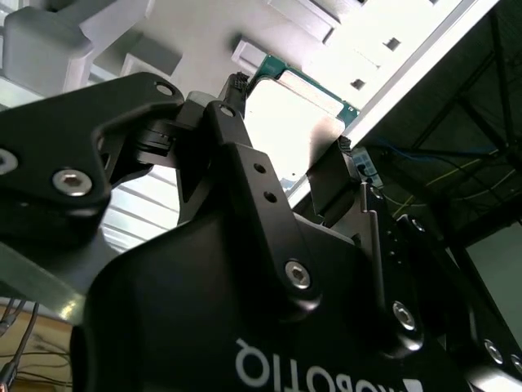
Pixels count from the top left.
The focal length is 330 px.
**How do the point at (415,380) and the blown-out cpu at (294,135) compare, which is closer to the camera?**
the point at (415,380)

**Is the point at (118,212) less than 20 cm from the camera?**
no

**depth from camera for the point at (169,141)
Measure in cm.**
11.4 cm

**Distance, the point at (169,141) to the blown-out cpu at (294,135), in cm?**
6.5 cm

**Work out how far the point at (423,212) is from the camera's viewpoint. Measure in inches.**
60.0 in

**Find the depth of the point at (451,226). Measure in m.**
1.360 m

